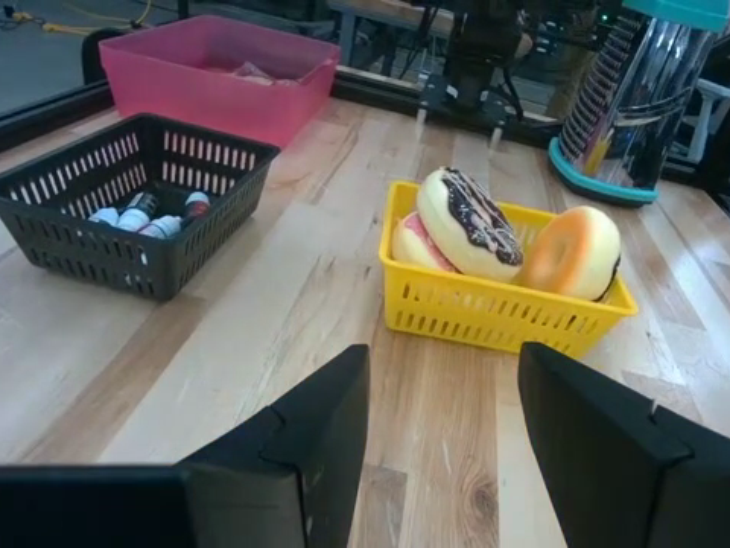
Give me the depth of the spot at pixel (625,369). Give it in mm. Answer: 317 millimetres
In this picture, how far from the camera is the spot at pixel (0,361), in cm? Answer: 25 centimetres
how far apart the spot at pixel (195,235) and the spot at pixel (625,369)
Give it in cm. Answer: 29 centimetres
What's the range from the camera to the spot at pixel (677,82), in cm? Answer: 49 centimetres
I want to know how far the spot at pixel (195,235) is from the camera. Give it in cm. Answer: 30 centimetres
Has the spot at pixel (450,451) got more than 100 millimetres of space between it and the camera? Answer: yes
